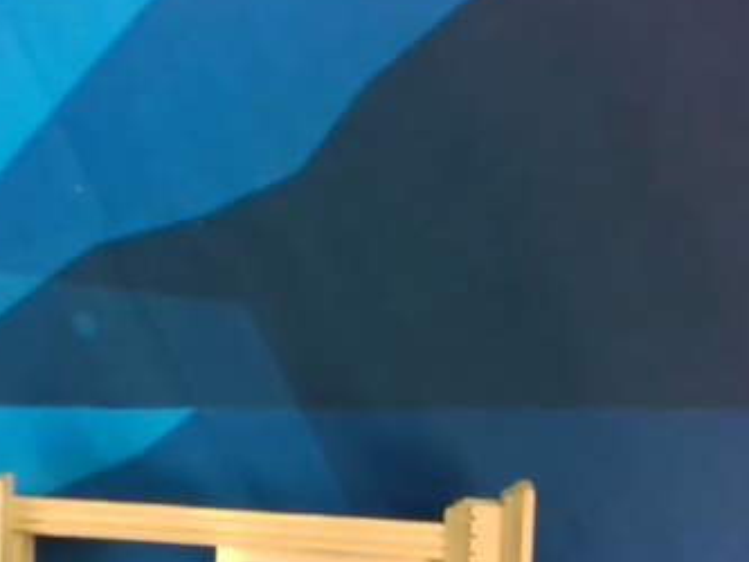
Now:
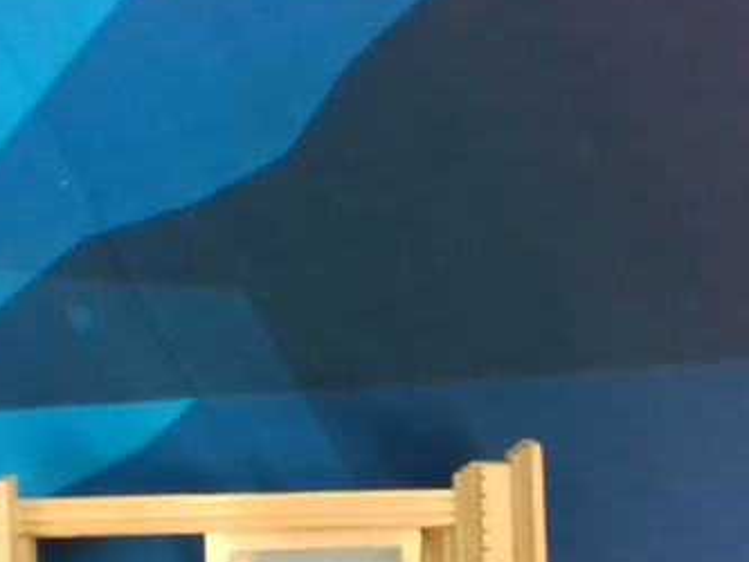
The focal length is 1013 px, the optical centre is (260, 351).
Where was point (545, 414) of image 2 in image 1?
[547, 451]
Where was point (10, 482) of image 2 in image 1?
[6, 480]
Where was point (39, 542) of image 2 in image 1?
[36, 540]
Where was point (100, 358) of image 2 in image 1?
[103, 364]
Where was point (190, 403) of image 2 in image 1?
[188, 413]
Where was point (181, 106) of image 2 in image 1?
[196, 118]
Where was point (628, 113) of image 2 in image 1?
[660, 147]
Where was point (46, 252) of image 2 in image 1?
[56, 257]
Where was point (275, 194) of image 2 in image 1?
[285, 212]
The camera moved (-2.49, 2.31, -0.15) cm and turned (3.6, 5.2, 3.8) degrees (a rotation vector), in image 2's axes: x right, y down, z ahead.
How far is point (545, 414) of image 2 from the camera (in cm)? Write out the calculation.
Same point in image 1: (547, 451)
Lens distortion: small
Without the rotation = (547, 451) rotated by (-3.6, -5.2, -3.8) degrees = (460, 497)
Disparity in x = 460 - 545 = -85 px
Pixels from centre = 460 - 260 = 200 px
Depth = (focal length · move right - pixels from centre · move ahead) / disparity = (1013 · (-2.49) - 200 · (-0.15)) / (-85) = (-2522.37 - (-30)) / (-85) = -2492.37 / (-85) = 29.3 cm
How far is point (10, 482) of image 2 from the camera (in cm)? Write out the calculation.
Same point in image 1: (6, 480)
Lens distortion: small
Without the rotation = (6, 480) rotated by (-3.6, -5.2, -3.8) degrees = (-86, 570)
Disparity in x = -86 - 10 = -96 px
Pixels from centre = -86 - 260 = -346 px
Depth = (focal length · move right - pixels from centre · move ahead) / disparity = (1013 · (-2.49) - (-346) · (-0.15)) / (-96) = (-2522.37 - 51.9) / (-96) = -2574.27 / (-96) = 26.8 cm
